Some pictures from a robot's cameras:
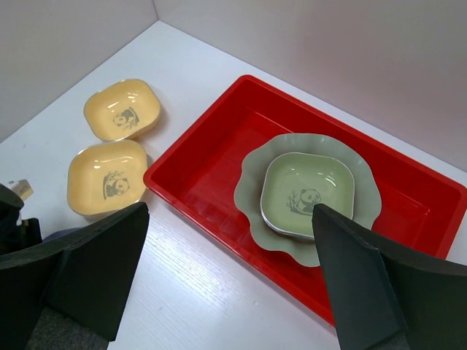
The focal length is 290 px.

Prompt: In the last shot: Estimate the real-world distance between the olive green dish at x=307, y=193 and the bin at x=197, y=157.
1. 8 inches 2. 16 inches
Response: 1

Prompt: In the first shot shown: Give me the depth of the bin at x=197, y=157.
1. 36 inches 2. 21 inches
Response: 2

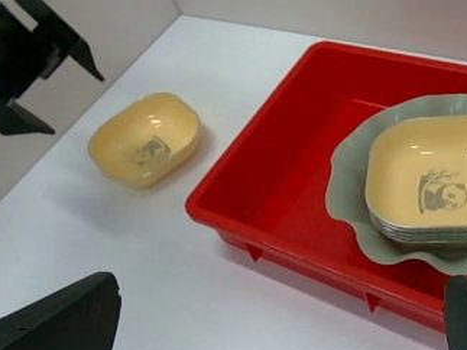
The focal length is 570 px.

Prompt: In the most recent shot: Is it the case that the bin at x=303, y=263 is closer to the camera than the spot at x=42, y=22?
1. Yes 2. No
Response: 1

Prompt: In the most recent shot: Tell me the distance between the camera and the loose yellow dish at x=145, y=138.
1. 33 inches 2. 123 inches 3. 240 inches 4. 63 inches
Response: 1

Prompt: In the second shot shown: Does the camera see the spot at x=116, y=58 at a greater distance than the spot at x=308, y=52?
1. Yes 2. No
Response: 1

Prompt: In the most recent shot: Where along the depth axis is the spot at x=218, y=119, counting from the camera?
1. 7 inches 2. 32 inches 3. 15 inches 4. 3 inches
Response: 2

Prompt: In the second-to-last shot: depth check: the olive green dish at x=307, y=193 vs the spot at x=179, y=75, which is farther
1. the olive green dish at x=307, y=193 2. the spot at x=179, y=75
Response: 2

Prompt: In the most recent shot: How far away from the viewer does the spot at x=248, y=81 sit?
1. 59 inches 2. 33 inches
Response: 2

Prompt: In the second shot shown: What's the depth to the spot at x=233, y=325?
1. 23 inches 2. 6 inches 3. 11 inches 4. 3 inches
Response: 1

